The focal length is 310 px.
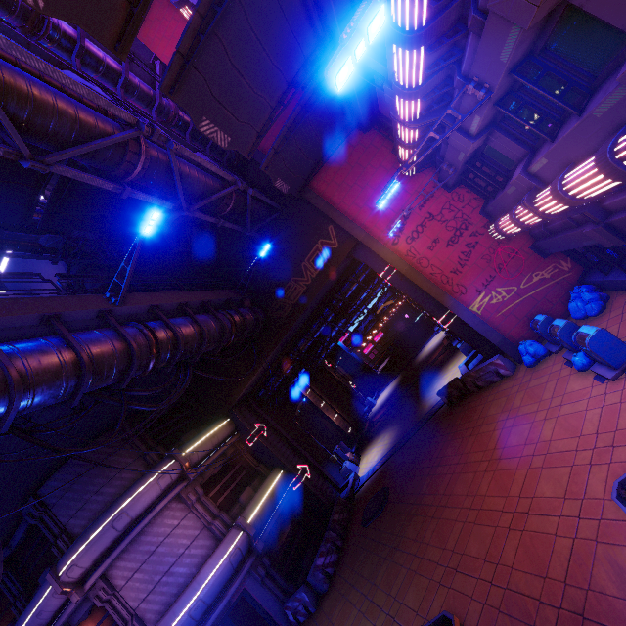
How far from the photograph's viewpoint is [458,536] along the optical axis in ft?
30.1

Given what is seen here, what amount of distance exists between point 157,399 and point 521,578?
727 inches

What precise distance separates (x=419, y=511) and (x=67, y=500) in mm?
15173

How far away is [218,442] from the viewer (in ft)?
60.7

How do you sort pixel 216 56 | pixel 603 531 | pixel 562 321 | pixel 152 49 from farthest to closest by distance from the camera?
pixel 152 49
pixel 562 321
pixel 216 56
pixel 603 531

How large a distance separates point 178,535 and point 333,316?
14.5m

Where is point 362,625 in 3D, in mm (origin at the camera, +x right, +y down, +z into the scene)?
(1566, 9906, 9922)

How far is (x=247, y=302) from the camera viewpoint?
58.1 ft

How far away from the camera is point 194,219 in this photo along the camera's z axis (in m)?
17.5

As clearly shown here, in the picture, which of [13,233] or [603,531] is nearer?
[603,531]

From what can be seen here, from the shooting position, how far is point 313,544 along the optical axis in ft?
58.5

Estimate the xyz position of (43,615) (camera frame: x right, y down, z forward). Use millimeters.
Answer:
(-11448, 12861, 13297)

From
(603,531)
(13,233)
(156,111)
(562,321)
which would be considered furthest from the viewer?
(13,233)

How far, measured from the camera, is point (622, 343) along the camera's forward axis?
8328 mm

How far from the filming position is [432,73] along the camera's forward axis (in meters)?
7.56

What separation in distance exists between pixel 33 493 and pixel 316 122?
818 inches

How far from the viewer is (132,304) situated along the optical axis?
10.6 meters

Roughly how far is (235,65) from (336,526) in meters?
19.5

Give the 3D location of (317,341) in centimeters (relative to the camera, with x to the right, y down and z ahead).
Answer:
(32, 210, 2275)

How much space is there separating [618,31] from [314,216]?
44.2ft

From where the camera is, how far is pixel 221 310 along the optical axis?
49.8 feet

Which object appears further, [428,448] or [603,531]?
[428,448]
